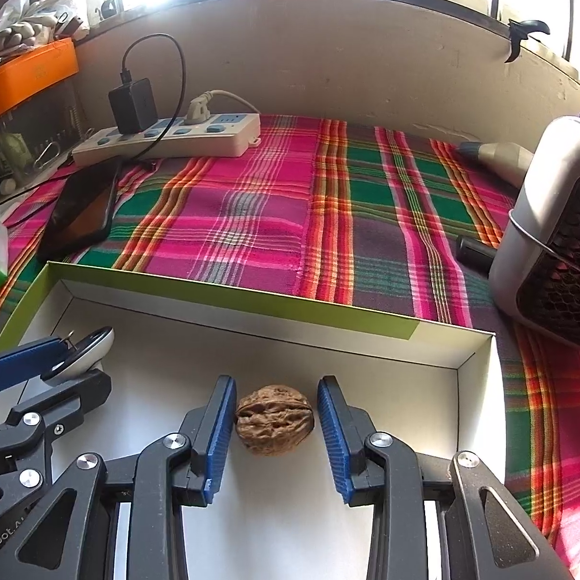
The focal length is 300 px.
Prompt: Edge to edge, how wide is the brown walnut? Reply in plain English.
Response: The brown walnut is approximately 2.9 cm in width.

Prompt: Which one is closer to the lens, the disc or the brown walnut, in this image? Reply in plain English.
Response: Depth-wise, of the disc and the brown walnut, the nearer is the brown walnut.

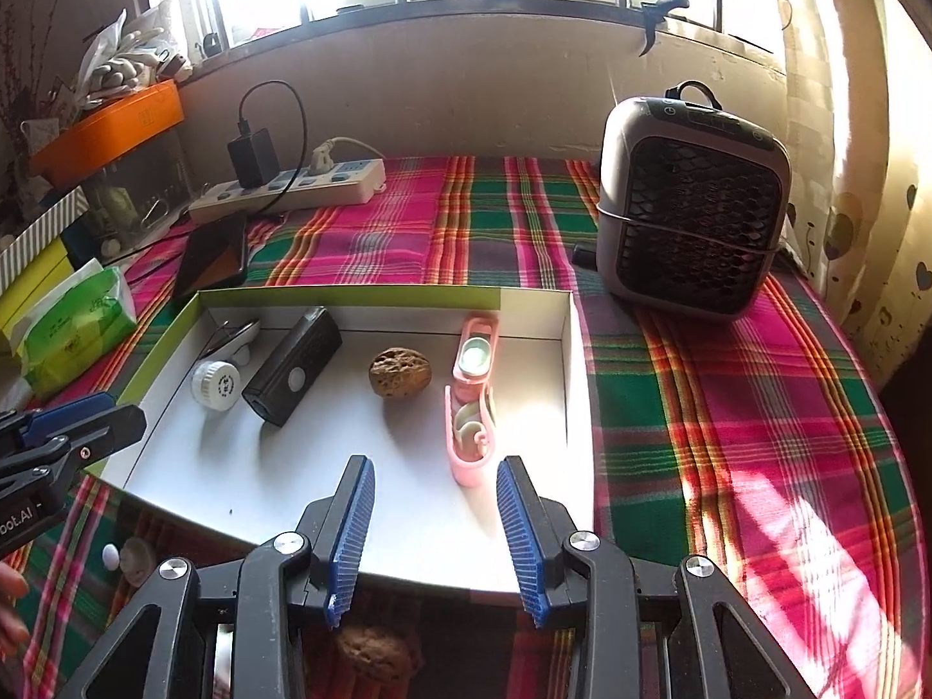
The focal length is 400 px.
Prompt: Edge to edge, how wide is the walnut? Reply in plain English.
Response: The walnut is approximately 3.0 cm in width.

